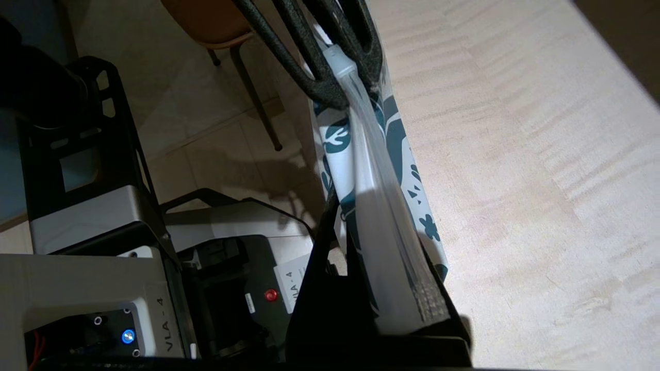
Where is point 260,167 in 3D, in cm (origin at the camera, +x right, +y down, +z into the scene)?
(-22.1, -5.4, 103.5)

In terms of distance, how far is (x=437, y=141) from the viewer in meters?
0.216

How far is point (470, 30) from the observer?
9.19 inches

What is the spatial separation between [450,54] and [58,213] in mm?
499

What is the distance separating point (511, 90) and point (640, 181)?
0.091 meters

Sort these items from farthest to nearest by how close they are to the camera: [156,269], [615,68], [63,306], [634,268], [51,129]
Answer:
1. [51,129]
2. [156,269]
3. [63,306]
4. [615,68]
5. [634,268]

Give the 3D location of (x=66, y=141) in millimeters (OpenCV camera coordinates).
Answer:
(-377, -60, 471)

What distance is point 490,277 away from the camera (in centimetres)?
19.1

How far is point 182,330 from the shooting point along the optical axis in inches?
15.93

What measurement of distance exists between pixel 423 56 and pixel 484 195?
105 millimetres

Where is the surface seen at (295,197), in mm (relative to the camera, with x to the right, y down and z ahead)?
(-107, 37, 991)

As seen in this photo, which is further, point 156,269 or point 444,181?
point 156,269

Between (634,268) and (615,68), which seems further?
(615,68)

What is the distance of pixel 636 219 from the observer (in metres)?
0.189

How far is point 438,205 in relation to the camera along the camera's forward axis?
0.672ft

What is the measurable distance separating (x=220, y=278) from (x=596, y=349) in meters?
0.709

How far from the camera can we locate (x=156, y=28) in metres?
1.272

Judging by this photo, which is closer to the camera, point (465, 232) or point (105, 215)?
point (465, 232)

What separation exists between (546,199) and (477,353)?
99mm

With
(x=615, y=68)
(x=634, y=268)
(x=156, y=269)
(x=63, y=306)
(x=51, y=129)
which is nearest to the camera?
(x=634, y=268)

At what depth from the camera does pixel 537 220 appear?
196 mm

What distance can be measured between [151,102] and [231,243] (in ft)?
2.416

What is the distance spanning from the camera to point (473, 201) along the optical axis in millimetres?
203
